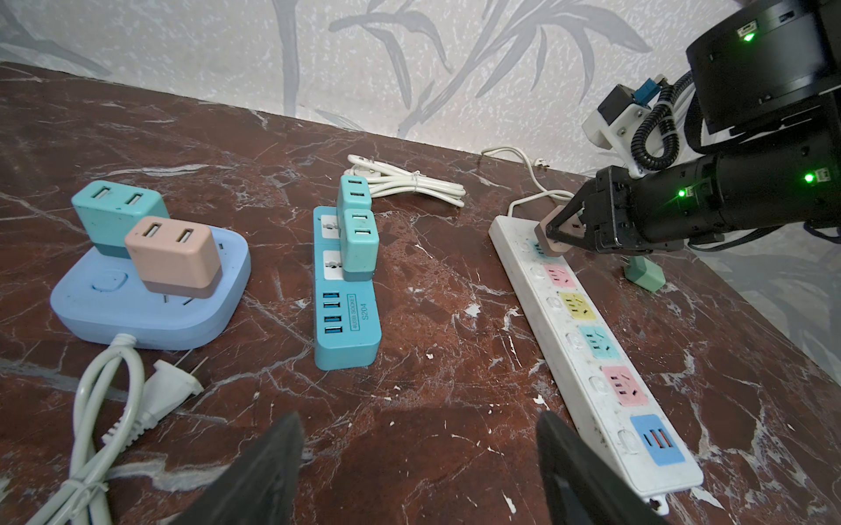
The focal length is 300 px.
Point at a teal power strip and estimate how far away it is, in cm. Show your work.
Position in the image: (348, 332)
Endpoints: (314, 288), (372, 287)
Apparent size = √((372 − 314)² + (288 − 287)²) = 58 px
Actual size ≈ 4.8 cm
Distance from the camera = focal length × actual size ÷ apparent size = 300 × 4.8 ÷ 58 = 24.8 cm
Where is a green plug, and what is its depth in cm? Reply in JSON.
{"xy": [644, 272], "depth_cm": 43.7}
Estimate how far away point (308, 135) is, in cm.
47.2
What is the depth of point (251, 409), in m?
0.20
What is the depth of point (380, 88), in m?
0.53
